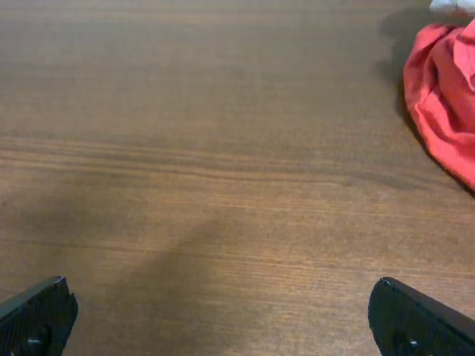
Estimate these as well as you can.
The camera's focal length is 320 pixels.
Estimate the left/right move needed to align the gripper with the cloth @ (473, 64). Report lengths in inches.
right by 8
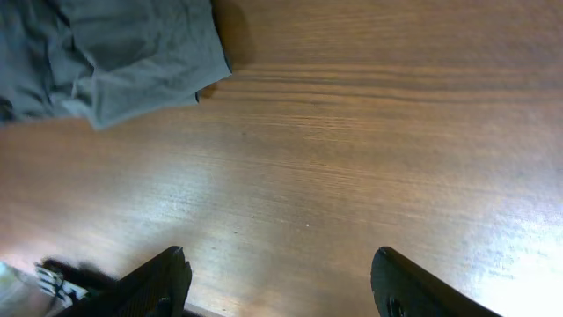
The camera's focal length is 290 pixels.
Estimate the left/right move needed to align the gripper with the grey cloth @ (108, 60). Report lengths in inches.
left by 8
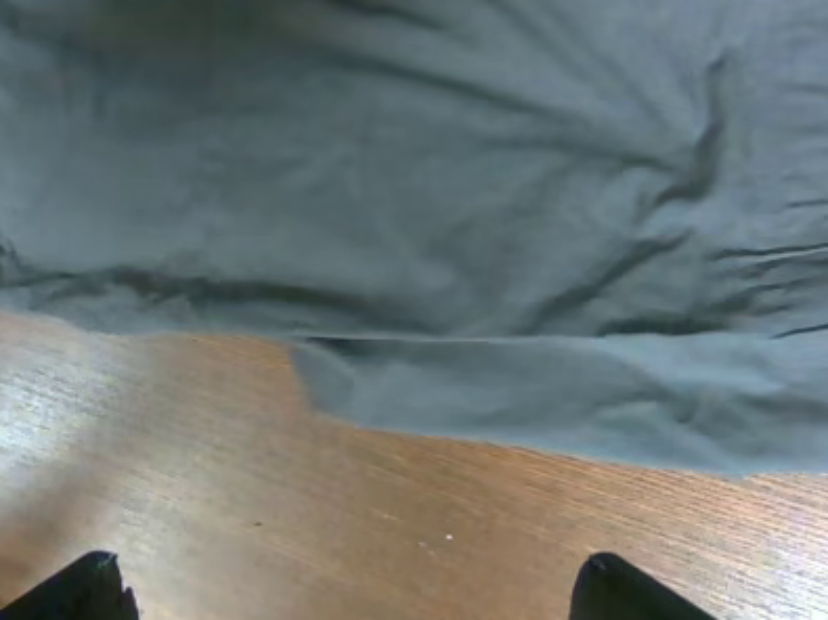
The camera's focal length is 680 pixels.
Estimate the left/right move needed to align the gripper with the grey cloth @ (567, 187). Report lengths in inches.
right by 3
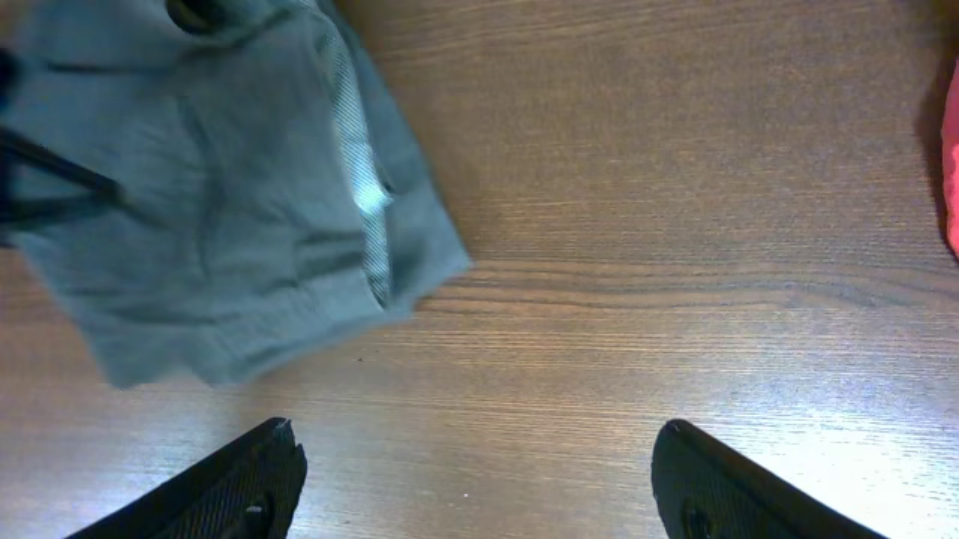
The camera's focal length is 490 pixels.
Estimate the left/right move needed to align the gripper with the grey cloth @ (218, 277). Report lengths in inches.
left by 8
